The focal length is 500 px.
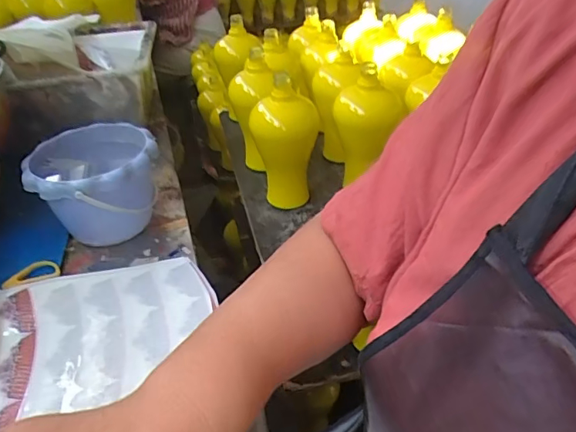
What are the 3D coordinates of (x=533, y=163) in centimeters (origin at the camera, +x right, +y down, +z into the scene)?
(10.8, -2.3, 22.0)

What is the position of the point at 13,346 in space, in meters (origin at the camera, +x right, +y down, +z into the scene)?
(-0.282, 0.134, 0.509)

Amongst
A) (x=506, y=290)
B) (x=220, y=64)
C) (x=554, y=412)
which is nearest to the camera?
(x=554, y=412)

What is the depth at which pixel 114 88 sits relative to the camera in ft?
2.580

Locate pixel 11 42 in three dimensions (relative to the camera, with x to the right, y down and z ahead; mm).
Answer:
(-425, -266, 762)

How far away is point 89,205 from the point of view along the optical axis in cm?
56.3

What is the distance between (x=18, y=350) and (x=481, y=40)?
1.651ft

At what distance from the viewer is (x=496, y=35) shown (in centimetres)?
24.6

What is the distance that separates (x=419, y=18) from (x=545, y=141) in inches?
36.33

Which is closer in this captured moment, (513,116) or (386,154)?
(513,116)

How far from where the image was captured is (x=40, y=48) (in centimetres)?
76.8

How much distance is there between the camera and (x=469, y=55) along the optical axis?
255 mm

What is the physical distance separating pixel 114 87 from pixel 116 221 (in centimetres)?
28.6

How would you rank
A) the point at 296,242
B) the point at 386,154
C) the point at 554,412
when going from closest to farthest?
1. the point at 554,412
2. the point at 386,154
3. the point at 296,242

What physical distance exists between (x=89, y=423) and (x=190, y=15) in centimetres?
261.0

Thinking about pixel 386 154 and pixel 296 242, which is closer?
pixel 386 154

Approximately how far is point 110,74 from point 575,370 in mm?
761

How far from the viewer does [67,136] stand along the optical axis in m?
0.666

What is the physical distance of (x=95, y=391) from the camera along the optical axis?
470 mm

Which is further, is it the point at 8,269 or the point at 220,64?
the point at 220,64

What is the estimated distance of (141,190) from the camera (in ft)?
1.945

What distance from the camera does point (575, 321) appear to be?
197mm

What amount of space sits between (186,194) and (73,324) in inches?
20.53
